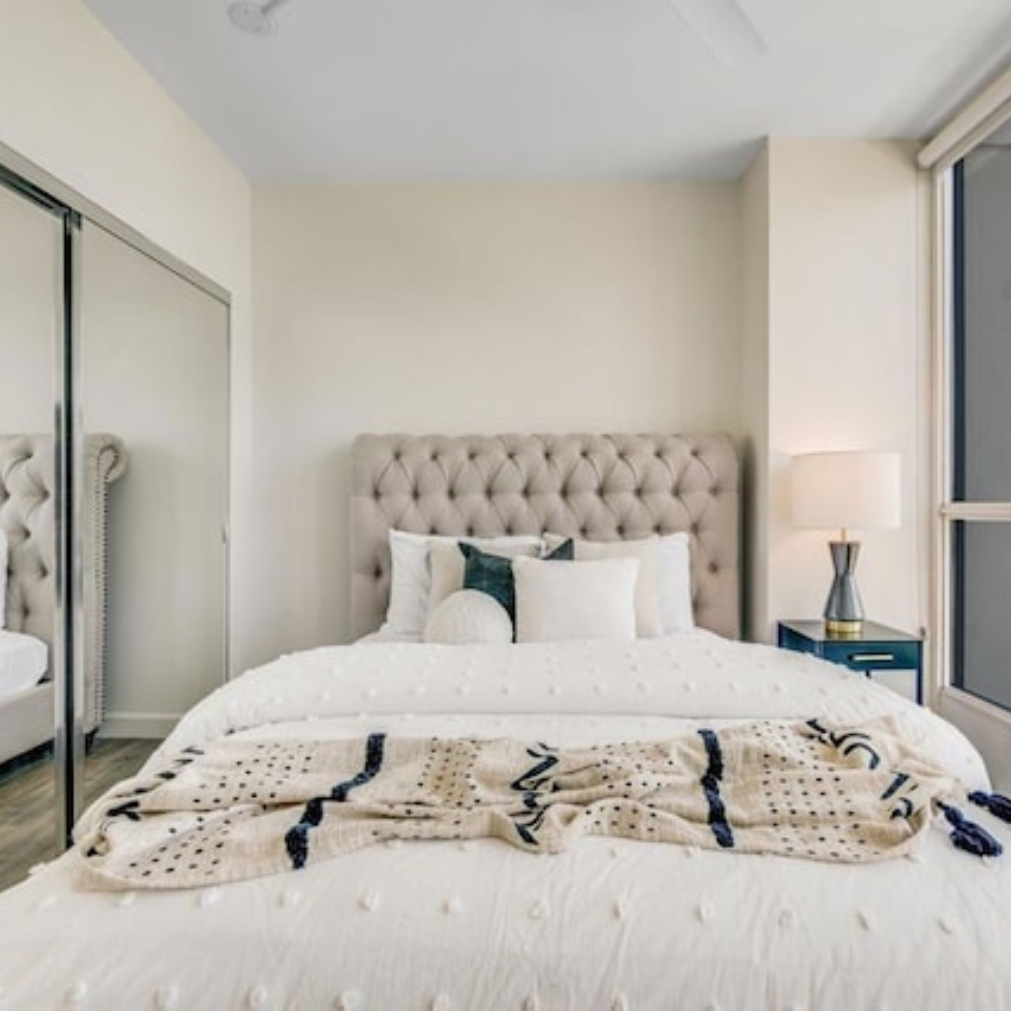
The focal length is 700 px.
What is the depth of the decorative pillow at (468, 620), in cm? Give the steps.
Edge pixels: (424, 627), (513, 627)
True size ≈ 30.6 cm
Size in pixels = 513 - 424 = 89 px
Depth = focal length * true size / size in pixels = 700 * 30.6 / 89 = 240.7 cm
